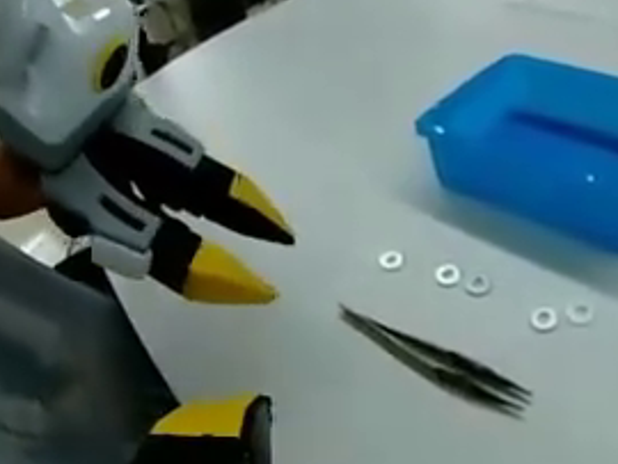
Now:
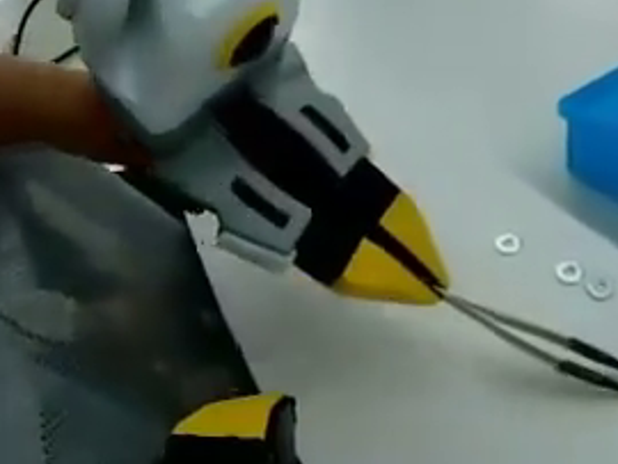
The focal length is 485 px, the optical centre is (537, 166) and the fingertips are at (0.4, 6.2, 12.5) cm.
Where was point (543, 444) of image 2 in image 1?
[445, 439]
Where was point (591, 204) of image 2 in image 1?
[464, 210]
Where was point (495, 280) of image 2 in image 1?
[381, 294]
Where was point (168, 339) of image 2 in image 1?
[125, 422]
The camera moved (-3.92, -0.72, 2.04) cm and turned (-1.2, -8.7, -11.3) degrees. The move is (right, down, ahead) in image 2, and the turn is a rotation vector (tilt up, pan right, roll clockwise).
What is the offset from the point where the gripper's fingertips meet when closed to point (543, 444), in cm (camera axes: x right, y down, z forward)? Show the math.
Match in image 1: (445, 439)
Lens distortion: too large to triangulate
Estimated depth ≈ 19.0 cm
Right of the camera ≈ 0.3 cm
Down from the camera ≈ 12.3 cm
From the fingertips = (right, down, depth) - fingertips = (0.3, 12.3, 19.0) - (0.4, 6.2, 12.5) = (-0.1, 6.1, 6.5) cm
Between the fingers? no
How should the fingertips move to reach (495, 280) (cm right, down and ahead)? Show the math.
Match in image 1: (381, 294)
Lens distortion: too large to triangulate
Estimated depth ≈ 26.2 cm
Right of the camera = (x - centre x) × depth / focal length = (495 - 537) × 26.2 / 485 = -2.3 cm
Down from the camera = (y - centre y) × depth / focal length = (280 - 166) × 26.2 / 485 = 6.2 cm
From the fingertips = (right, down, depth) - fingertips = (-2.3, 6.2, 26.2) - (0.4, 6.2, 12.5) = (-2.7, 0.0, 13.7) cm
Between the fingers? no
